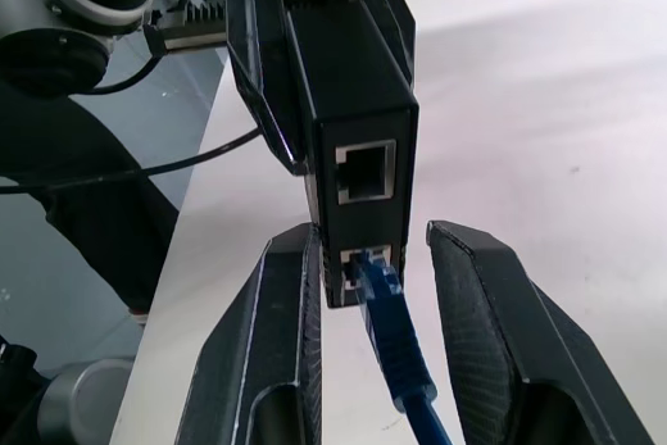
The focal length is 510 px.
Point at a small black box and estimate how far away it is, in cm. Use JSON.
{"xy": [359, 151], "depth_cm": 9.3}
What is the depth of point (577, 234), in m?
0.24
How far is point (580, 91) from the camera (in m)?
0.31
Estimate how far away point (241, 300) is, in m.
0.07
